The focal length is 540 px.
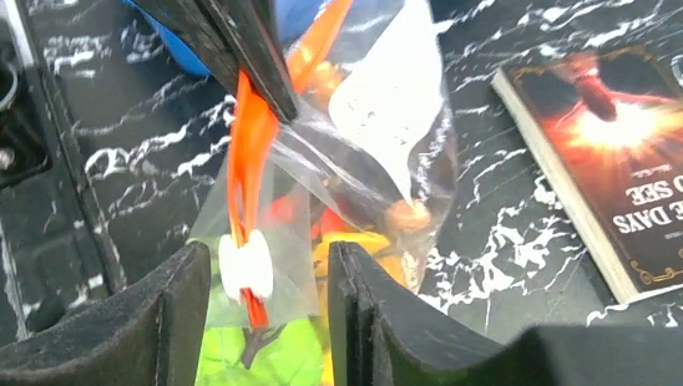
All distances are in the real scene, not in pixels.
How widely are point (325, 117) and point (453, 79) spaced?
13.21 inches

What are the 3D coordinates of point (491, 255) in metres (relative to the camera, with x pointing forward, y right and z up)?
(0.404, 0.108, -0.046)

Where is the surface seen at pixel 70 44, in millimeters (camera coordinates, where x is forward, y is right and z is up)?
(500, -263, 144)

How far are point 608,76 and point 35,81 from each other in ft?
1.671

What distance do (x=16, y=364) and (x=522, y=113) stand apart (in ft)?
1.423

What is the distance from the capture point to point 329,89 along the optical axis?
0.175 metres

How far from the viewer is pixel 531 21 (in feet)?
1.698

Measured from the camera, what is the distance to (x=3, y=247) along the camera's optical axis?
397 mm

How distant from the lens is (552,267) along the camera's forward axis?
40.1cm

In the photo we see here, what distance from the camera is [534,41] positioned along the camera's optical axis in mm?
505

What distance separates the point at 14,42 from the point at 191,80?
18.9 centimetres

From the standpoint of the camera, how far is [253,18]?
0.141m

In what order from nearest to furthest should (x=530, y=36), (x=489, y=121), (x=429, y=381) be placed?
(x=429, y=381), (x=489, y=121), (x=530, y=36)

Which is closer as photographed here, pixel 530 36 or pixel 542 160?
pixel 542 160

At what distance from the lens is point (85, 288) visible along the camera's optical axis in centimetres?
38.7

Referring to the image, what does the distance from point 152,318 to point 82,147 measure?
1.300 feet

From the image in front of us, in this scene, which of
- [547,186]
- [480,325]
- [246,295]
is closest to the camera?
[246,295]

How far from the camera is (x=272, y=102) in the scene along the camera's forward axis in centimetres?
15.3

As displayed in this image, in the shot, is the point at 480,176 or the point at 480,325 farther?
the point at 480,176

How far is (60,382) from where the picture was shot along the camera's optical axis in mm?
59

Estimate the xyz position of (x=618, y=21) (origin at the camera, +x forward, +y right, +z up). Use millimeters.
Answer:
(518, 255, 159)

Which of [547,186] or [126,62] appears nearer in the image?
[547,186]

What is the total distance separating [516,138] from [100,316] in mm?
413
